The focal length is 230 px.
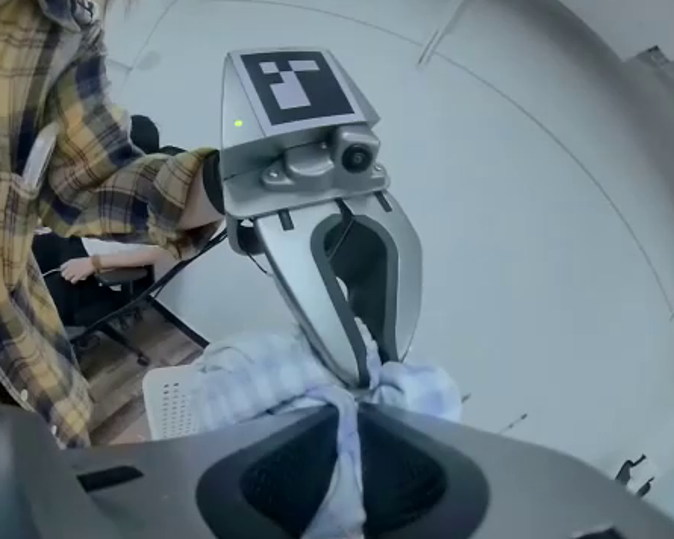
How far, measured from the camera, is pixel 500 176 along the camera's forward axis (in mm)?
837

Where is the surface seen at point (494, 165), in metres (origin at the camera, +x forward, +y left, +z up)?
(0.833, -0.687, 0.472)

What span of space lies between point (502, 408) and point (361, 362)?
5.223ft

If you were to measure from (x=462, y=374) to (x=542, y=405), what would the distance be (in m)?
0.71

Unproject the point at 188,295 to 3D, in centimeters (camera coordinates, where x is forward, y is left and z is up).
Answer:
(139.2, 100.2, -16.7)

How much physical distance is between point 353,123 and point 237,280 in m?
1.32

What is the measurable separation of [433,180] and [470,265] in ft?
1.36

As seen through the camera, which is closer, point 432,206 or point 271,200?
point 271,200

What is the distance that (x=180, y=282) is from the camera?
1.39 meters

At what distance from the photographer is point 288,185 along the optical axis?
11.1 cm

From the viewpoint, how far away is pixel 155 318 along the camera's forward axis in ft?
5.08

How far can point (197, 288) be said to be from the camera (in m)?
1.36

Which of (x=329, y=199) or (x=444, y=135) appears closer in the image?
(x=329, y=199)

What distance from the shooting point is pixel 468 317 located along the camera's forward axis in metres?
0.99

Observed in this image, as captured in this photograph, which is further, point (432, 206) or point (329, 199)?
point (432, 206)

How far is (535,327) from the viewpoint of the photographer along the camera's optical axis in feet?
3.03

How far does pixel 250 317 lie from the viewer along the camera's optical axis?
1315 millimetres

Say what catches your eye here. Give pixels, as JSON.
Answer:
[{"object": "white perforated laundry basket", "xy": [177, 411]}]
